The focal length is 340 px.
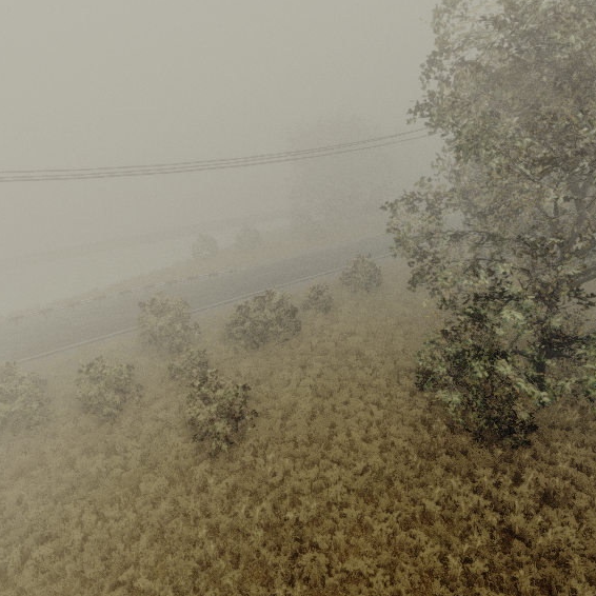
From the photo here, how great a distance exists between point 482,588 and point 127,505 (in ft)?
36.1

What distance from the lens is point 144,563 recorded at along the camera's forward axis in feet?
33.9

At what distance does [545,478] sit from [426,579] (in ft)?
16.0

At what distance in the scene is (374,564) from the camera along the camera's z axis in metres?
9.31

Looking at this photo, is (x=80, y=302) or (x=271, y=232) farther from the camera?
(x=271, y=232)

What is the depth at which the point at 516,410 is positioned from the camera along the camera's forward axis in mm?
11667

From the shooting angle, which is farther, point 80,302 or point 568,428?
point 80,302

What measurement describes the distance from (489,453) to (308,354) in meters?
10.2

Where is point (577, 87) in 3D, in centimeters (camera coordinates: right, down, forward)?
(641, -482, 747)

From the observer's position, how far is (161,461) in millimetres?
13455

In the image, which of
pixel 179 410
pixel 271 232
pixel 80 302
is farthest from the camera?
pixel 271 232

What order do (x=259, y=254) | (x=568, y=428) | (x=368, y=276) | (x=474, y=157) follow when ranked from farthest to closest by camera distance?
(x=259, y=254)
(x=368, y=276)
(x=474, y=157)
(x=568, y=428)

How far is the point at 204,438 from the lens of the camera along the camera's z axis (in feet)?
47.6

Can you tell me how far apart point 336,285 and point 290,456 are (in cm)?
1612

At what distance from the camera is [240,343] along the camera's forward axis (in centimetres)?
2006

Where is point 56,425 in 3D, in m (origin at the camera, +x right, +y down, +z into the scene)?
(-11.37, 5.99, 16.23)

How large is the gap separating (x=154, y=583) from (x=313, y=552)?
441 cm

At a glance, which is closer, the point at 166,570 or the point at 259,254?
the point at 166,570

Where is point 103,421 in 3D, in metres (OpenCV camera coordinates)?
(-8.77, 5.56, 15.56)
